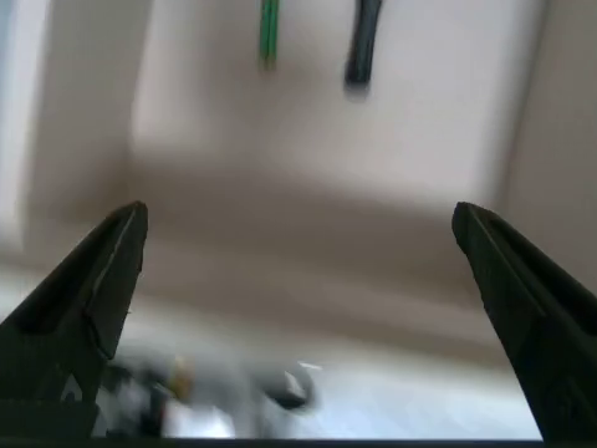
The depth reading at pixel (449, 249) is 37.6 cm.
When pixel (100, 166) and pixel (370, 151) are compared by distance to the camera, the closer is pixel (100, 166).
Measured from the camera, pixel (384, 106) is 37.7 cm away.
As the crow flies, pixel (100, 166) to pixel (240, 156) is 12.3 cm.
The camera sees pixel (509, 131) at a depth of 37.9 cm.
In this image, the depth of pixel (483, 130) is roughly 38.0 cm.
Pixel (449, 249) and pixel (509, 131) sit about 12.1 cm from each other.
